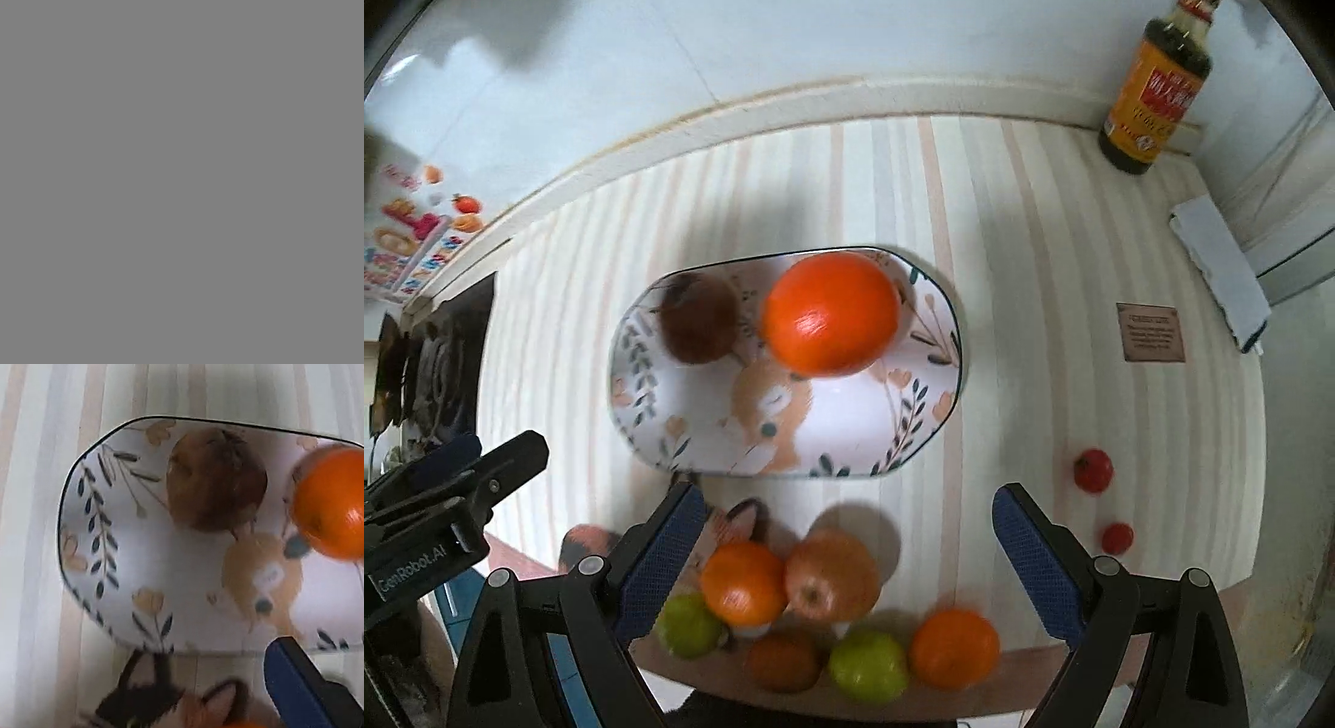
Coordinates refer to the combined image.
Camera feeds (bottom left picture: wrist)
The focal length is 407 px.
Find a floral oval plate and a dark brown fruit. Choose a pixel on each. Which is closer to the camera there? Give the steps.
Floral oval plate: at (114, 596), depth ≈ 26.4 cm
Dark brown fruit: at (217, 481), depth ≈ 22.5 cm
Compare the depths: 22.5 < 26.4
Closer to the camera: dark brown fruit
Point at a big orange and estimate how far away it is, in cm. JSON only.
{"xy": [349, 504], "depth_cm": 21.9}
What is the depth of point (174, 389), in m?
0.310
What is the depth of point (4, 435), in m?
0.298
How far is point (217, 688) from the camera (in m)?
0.269
